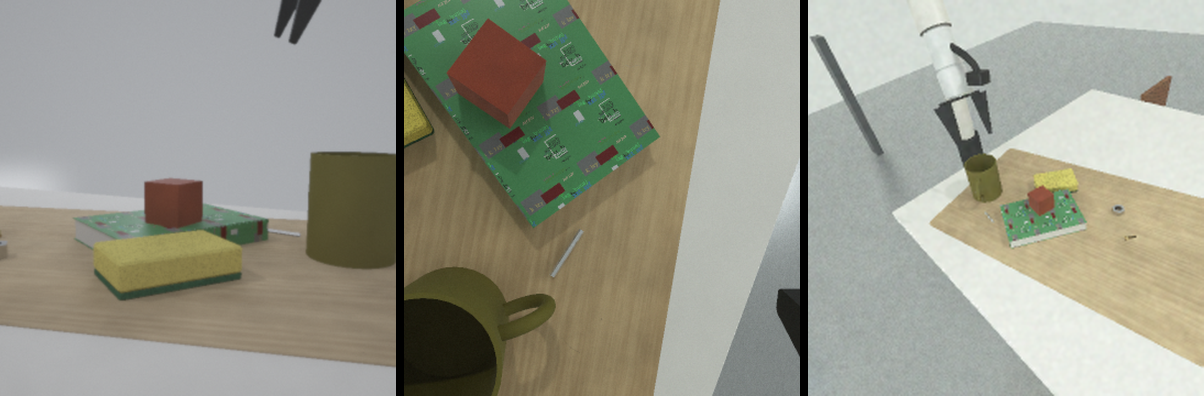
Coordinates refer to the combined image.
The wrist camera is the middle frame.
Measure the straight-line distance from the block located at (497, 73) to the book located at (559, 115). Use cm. They're about 6.5 centimetres apart.
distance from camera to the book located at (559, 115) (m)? 0.316 metres.
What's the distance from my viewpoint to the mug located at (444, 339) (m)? Roughly 0.314 metres.
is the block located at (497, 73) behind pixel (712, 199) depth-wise no
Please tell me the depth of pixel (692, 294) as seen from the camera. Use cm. Somewhere near 36.0 centimetres.
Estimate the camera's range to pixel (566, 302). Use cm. Depth: 33.7 centimetres.
